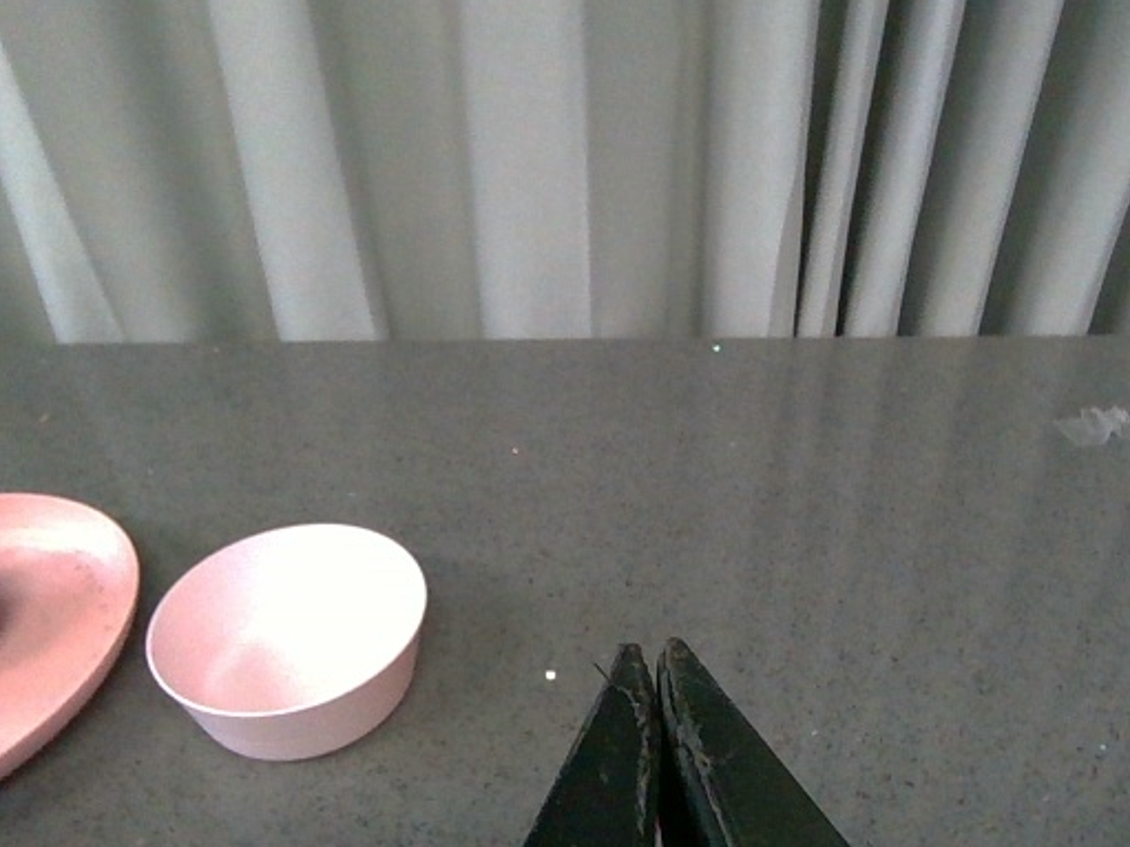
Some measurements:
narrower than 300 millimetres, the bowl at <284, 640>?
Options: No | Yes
Yes
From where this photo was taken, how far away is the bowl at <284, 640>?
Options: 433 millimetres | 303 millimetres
433 millimetres
